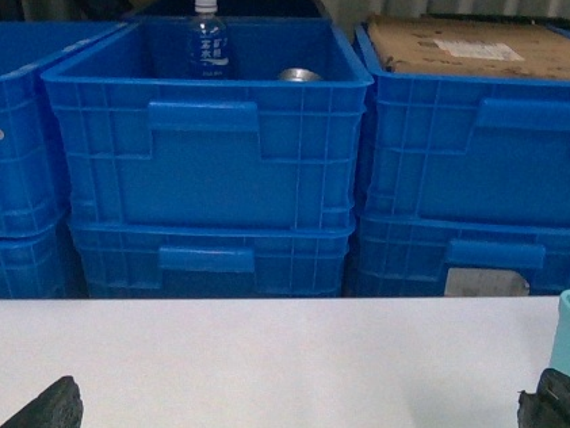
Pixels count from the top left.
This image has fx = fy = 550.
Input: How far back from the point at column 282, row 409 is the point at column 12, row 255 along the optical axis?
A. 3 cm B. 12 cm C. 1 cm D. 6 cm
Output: B.
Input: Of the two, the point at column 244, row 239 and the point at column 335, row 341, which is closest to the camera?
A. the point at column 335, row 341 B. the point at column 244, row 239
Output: A.
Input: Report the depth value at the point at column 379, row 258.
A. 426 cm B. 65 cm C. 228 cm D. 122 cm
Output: B.
